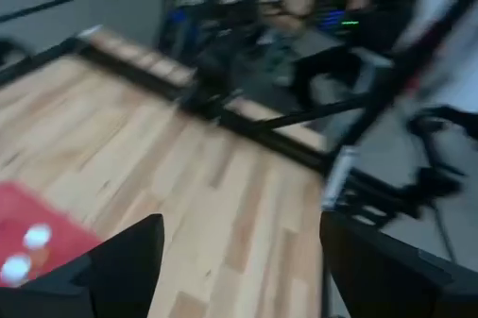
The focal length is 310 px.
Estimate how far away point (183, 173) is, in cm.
60.7
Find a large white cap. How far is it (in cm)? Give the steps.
Position in the image: (17, 264)
Edges: (5, 263), (26, 274)
Apparent size = sqrt((26 - 5)^2 + (274 - 263)^2) = 24 px
Real size: about 3.0 cm
Depth = focal length * real size / apparent size = 310 * 3.0 / 24 = 38.8 cm
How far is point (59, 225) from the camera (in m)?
0.442
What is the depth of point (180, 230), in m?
0.515
